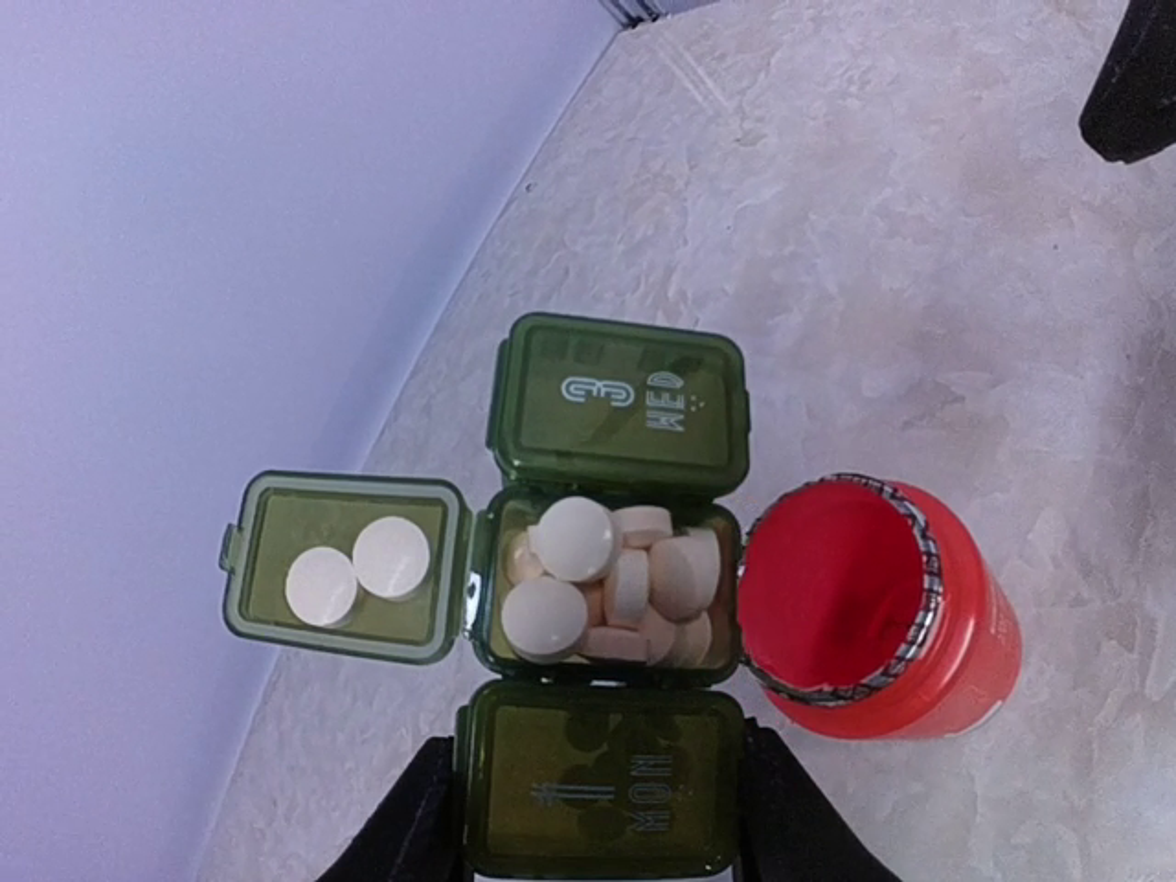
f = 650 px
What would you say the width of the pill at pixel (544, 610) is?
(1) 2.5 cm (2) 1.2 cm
(2) 1.2 cm
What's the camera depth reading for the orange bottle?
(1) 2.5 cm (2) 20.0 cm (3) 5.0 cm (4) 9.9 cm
(4) 9.9 cm
